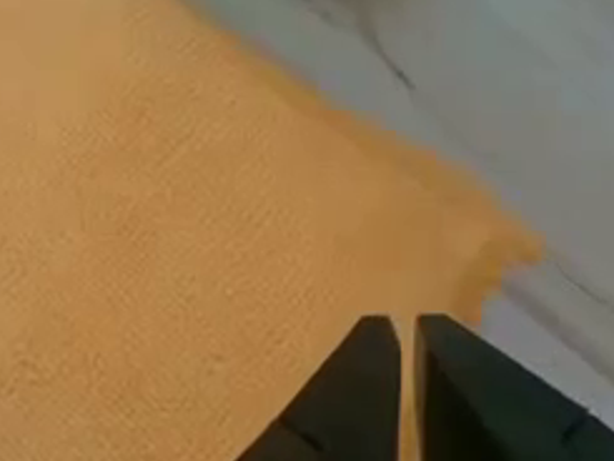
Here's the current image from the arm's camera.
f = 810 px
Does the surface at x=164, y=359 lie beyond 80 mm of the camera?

Yes.

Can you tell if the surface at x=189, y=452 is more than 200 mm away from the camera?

No.

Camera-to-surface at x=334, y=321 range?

Around 157 mm.

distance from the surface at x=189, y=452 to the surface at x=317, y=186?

Around 57 mm.

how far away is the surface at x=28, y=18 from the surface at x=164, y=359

Around 83 mm.

